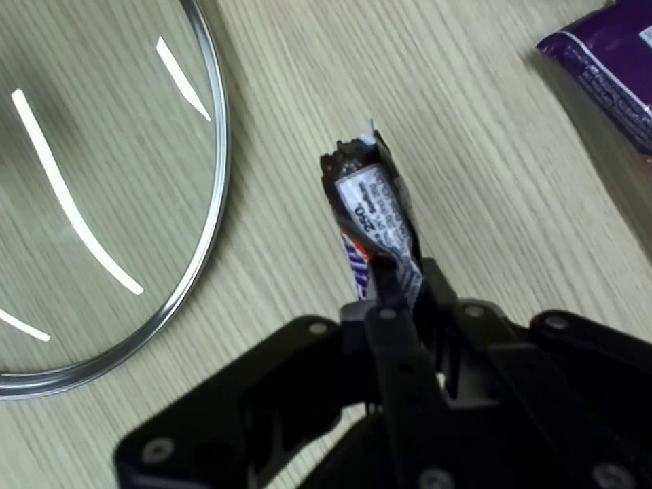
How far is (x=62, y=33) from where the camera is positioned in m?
0.252

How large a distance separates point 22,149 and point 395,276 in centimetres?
22.0

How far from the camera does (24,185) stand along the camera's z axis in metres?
0.262

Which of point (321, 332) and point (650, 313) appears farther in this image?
point (650, 313)

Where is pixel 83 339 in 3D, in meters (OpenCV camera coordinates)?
(-0.131, 0.051, 0.267)

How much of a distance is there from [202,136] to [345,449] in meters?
0.195

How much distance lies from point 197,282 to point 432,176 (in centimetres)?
12.9

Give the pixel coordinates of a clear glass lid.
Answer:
(78,150)

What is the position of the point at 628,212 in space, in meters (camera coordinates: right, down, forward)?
(0.134, -0.014, 0.225)

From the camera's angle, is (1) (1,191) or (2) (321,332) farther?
(1) (1,191)

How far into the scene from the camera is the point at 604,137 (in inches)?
8.79

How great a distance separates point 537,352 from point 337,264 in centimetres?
14.7

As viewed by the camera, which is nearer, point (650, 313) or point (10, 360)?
point (650, 313)

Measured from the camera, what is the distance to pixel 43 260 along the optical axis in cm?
26.5

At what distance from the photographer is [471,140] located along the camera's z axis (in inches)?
9.09

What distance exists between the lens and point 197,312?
0.257 meters

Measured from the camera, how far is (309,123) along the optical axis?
24.0 centimetres

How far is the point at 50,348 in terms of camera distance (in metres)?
0.270
